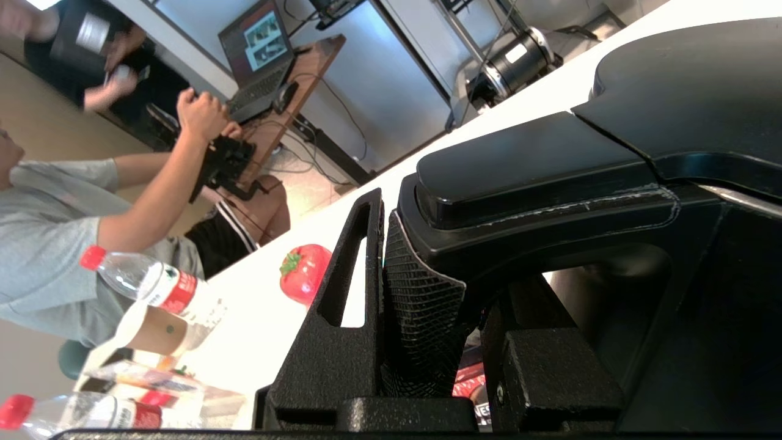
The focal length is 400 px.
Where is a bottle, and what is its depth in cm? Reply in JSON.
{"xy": [150, 282], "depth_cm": 56.8}
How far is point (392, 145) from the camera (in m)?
2.055
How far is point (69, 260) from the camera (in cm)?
82.9
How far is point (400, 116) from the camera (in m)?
1.915
